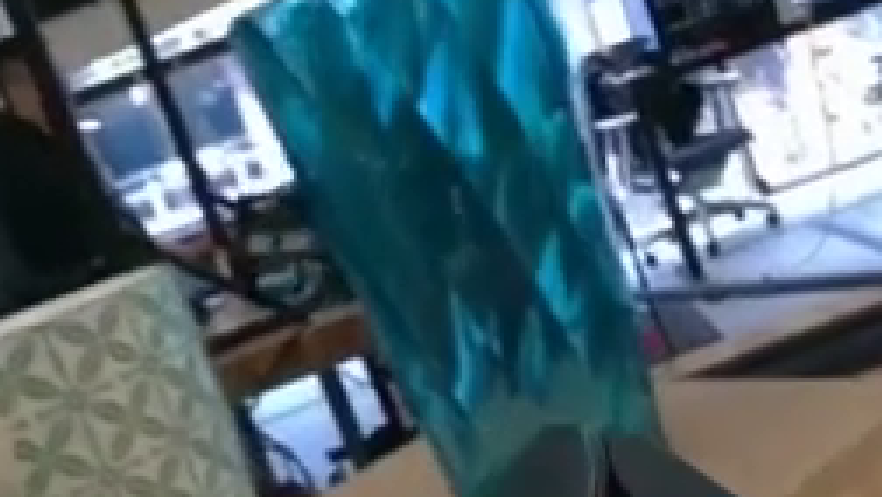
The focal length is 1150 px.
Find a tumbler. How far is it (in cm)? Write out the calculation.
Pixel: (446, 211)
Endpoints: (336, 267), (590, 159)
Size in pixels = sqrt((590 - 336)^2 + (267 - 159)^2) = 276 px
True size: about 7.5 cm
Distance = focal length * true size / size in pixels = 1150 * 7.5 / 276 = 31.2 cm
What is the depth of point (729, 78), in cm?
475.3
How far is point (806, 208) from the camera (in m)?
4.838
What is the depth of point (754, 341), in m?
0.857
